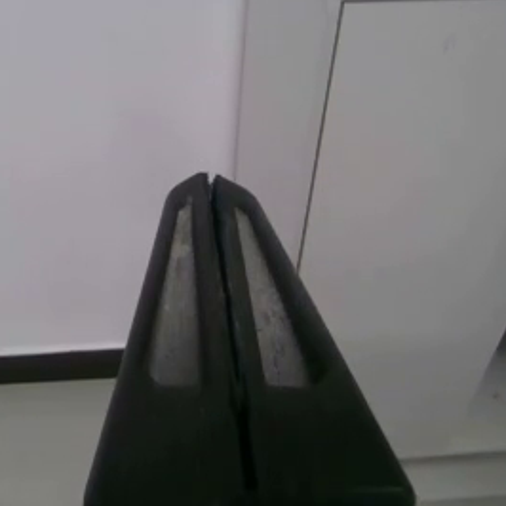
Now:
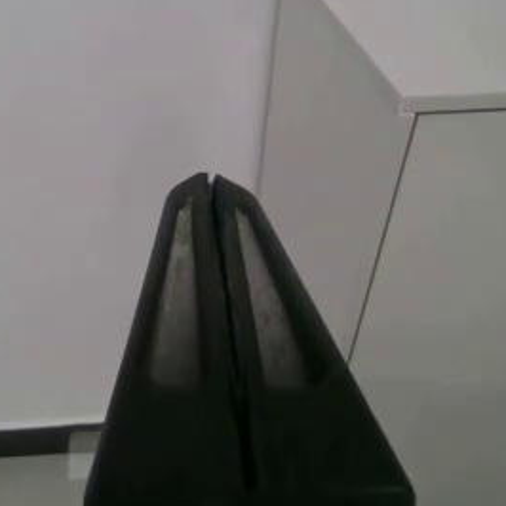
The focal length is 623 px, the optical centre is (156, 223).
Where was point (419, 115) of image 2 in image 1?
[344, 2]
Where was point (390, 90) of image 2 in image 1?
out of view
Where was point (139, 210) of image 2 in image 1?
[133, 139]
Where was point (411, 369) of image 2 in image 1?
[357, 242]
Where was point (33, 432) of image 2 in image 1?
[38, 357]
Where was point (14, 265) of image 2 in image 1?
[23, 191]
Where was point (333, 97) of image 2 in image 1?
[288, 12]
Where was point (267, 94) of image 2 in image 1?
[243, 32]
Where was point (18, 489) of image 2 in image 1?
[24, 409]
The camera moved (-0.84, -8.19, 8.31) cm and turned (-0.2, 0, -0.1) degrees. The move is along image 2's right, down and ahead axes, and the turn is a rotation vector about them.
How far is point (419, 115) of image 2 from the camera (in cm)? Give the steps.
Same point in image 1: (344, 2)
Lens distortion: small
With the camera's turn undone = (344, 2) rotated by (0.2, 0, 0.1) degrees = (345, 0)
Shift in y = 0 - 115 = -115 px
Pixels from centre = 0 - 223 = -223 px
Depth = (focal length * move down - pixels from centre * move ahead) / shift = (623 * (-8.19) - (-223) * 8.31) / (-115) = (-5102.37 - (-1853.13)) / (-115) = -3249.24 / (-115) = 28.3 cm
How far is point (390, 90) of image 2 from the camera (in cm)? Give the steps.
Same point in image 1: out of view, so can't triangulate
Depth by eye ~ 28.8 cm
